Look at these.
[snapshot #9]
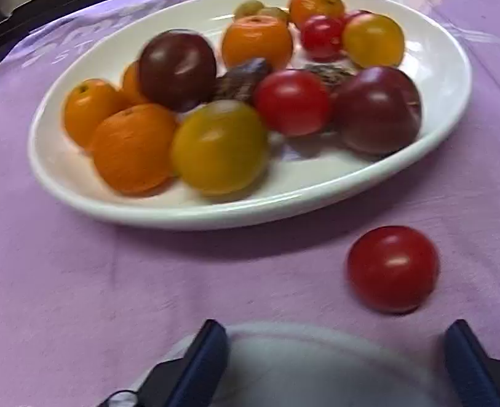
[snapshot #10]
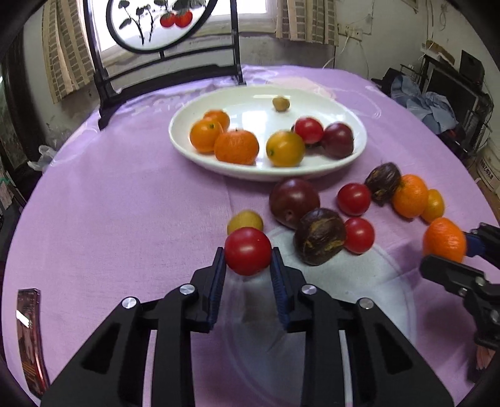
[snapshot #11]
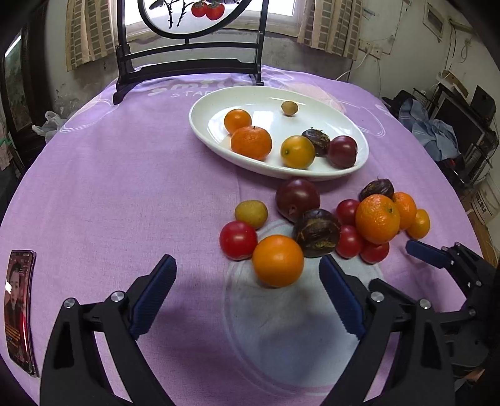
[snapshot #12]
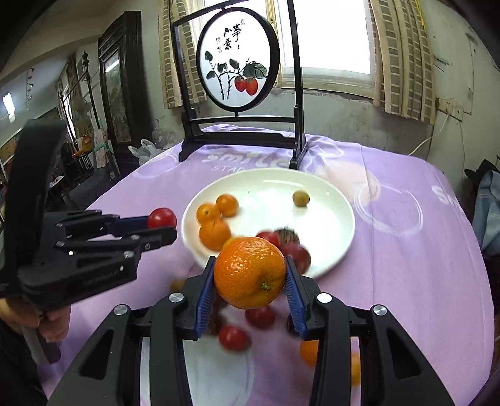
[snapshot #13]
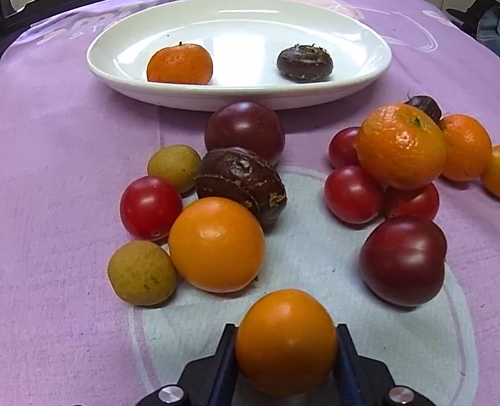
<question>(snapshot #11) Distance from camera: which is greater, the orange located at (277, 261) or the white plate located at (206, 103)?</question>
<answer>The white plate sits farther back.</answer>
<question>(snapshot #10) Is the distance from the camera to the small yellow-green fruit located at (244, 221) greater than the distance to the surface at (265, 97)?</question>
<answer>no</answer>
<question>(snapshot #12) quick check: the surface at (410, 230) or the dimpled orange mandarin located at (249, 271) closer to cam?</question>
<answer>The dimpled orange mandarin located at (249, 271) is nearer the lens.</answer>
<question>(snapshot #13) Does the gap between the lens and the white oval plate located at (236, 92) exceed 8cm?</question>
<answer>yes</answer>
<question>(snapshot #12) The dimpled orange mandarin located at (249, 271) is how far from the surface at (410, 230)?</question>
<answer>Close to 30.1cm.</answer>
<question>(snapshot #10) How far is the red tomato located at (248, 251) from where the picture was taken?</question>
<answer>10.8cm or so.</answer>
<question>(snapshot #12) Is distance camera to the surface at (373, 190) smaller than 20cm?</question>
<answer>no</answer>
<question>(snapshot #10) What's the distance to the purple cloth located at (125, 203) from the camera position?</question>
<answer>I'd estimate 18.0cm.</answer>
